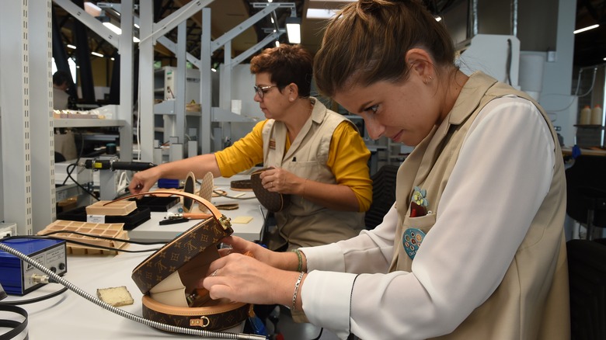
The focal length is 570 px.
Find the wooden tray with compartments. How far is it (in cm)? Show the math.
Location: (88, 236)
Endpoints: (39, 231), (127, 239)
Apparent span = sqrt((127 - 39)^2 + (239 - 231)^2) = 88 px
Physical span: about 21.1 cm
Depth = focal length * physical span / apparent span = 570 * 21.1 / 88 = 136.7 cm
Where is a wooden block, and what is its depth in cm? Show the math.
Location: (112, 208)
Endpoints: (86, 209), (136, 206)
Apparent span = sqrt((136 - 86)^2 + (209 - 206)^2) = 50 px
Physical span: about 13.3 cm
Depth = focal length * physical span / apparent span = 570 * 13.3 / 50 = 151.6 cm
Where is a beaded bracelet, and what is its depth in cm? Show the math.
Location: (296, 290)
Endpoints: (291, 310), (301, 272)
Apparent span = sqrt((301 - 291)^2 + (310 - 272)^2) = 39 px
Physical span: about 6.6 cm
Depth = focal length * physical span / apparent span = 570 * 6.6 / 39 = 96.5 cm
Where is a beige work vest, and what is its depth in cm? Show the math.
Location: (534, 254)
Endpoints: (446, 119), (544, 338)
Apparent span = sqrt((544 - 446)^2 + (338 - 119)^2) = 240 px
Physical span: about 37.9 cm
Depth = focal length * physical span / apparent span = 570 * 37.9 / 240 = 90.0 cm
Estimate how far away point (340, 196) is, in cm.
188.5
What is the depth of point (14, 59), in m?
1.344
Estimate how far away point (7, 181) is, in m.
1.360
